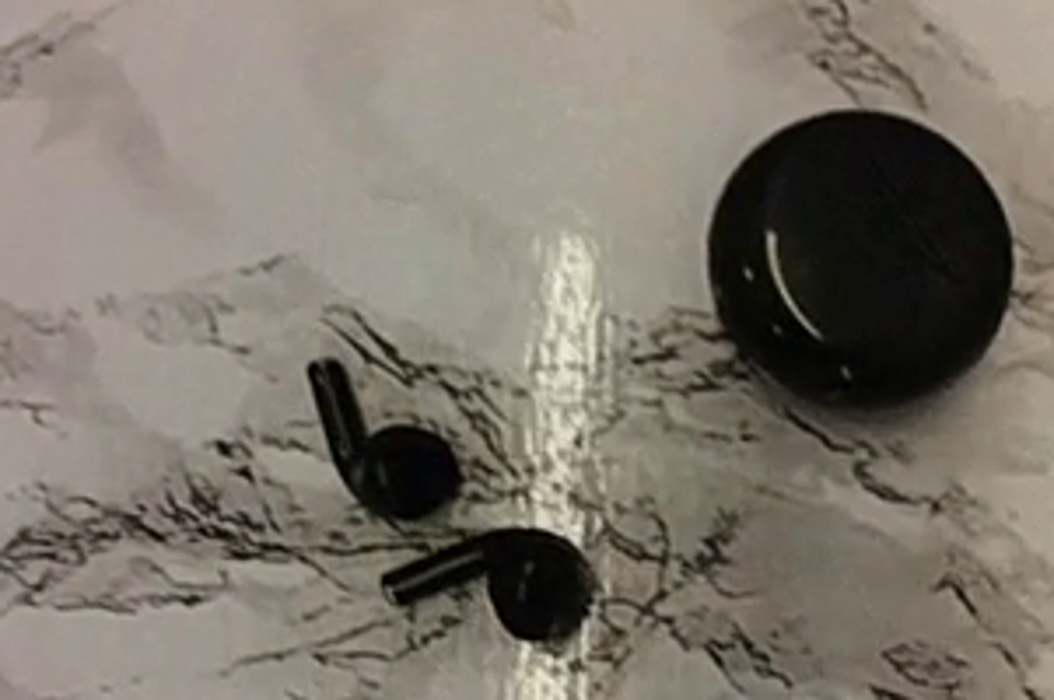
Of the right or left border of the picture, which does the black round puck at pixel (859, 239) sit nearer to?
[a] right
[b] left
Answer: a
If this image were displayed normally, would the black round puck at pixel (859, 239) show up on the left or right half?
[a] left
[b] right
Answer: b
